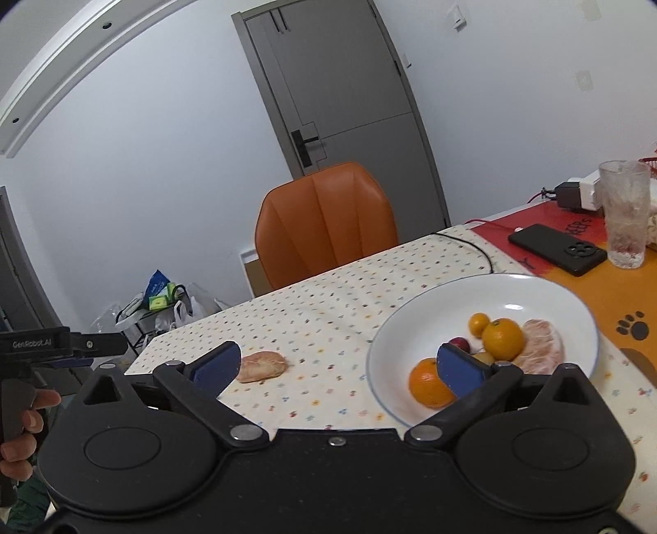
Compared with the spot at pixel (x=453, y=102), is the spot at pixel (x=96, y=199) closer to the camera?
no
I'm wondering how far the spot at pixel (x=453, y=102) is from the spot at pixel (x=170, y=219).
Straight line: 6.1 feet.
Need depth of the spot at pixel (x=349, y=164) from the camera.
Looks like 3.4 feet.
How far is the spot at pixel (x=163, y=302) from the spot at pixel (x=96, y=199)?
Best guess: 3.2 feet.
